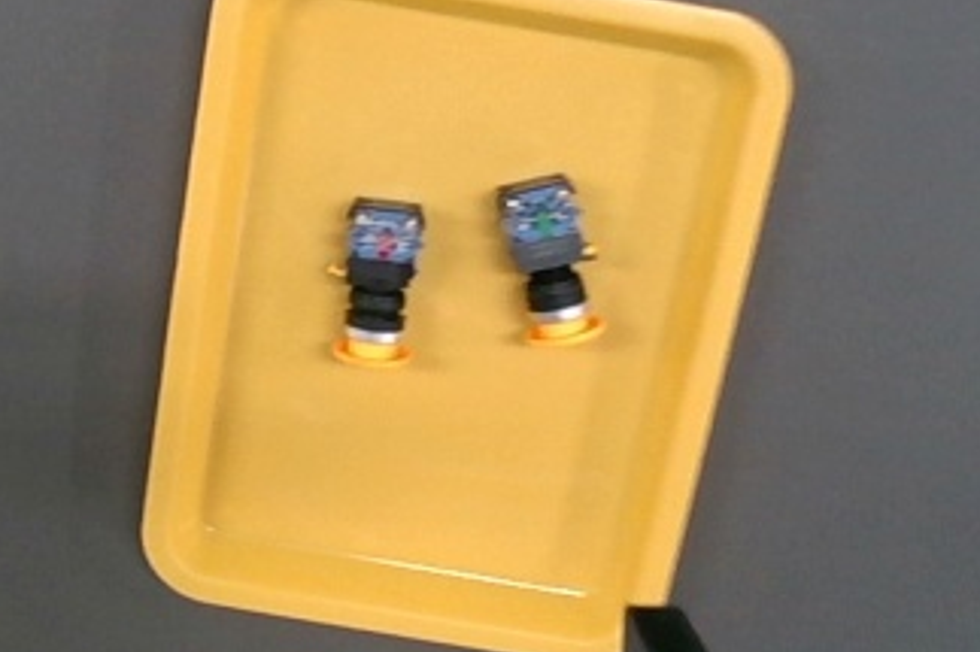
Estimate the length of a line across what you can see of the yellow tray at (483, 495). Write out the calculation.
True span ≈ 26.4 cm
Opposite edges: (181, 259), (726, 349)
Span in the image = √((726 − 181)² + (349 − 259)²) = 552 px
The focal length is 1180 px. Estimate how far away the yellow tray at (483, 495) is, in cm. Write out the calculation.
Distance from the camera = focal length × true span / span in the image = 1180 × 26.4 / 552 = 56.4 cm
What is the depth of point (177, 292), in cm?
57.2
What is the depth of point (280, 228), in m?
0.582
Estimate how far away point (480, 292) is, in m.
0.586
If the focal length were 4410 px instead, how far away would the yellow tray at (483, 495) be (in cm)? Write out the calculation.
Distance from the camera = focal length × true span / span in the image = 4410 × 26.4 / 552 = 210.9 cm
